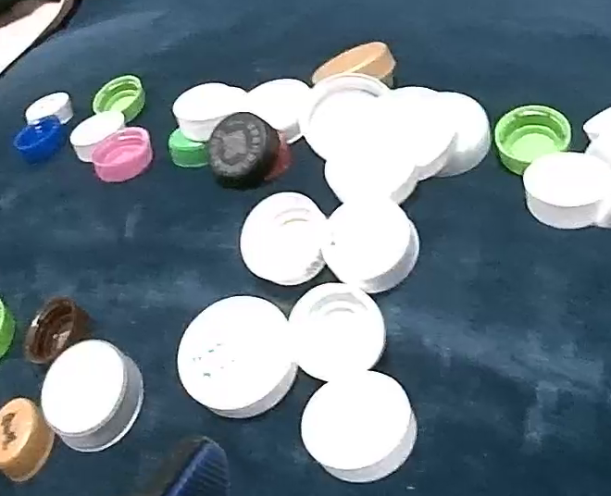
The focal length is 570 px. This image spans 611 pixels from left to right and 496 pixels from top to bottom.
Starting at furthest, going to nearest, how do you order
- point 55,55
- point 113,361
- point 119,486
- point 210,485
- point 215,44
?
point 55,55 > point 215,44 > point 113,361 > point 119,486 > point 210,485

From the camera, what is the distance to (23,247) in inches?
10.11

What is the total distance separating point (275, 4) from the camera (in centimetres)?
38.4

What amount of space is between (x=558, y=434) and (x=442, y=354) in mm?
43

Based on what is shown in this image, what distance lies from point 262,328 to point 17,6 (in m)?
0.61

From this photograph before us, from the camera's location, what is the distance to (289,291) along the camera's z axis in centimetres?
19.4

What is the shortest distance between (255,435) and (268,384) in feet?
0.05

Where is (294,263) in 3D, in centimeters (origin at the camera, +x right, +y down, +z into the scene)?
(-0.4, 0.5, 18.6)

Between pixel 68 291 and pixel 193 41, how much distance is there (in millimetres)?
213

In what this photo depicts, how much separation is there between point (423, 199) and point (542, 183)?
4.5 centimetres

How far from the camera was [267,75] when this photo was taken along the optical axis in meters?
0.31

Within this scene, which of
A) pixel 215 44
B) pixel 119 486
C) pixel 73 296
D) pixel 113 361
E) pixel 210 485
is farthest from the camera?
pixel 215 44

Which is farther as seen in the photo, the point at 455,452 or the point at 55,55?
the point at 55,55

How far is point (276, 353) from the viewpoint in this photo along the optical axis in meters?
0.17

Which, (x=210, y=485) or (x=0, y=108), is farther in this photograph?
(x=0, y=108)

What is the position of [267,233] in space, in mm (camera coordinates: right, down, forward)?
(-13, -5, 194)

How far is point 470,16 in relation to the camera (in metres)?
0.31

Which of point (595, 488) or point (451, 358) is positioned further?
point (451, 358)

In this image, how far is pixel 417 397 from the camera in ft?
0.53

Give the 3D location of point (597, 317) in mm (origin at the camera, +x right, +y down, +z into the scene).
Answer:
(86, 20, 153)

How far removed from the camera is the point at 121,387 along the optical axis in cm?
18.4

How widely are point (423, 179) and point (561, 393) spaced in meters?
0.10

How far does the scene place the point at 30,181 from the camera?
0.29 meters
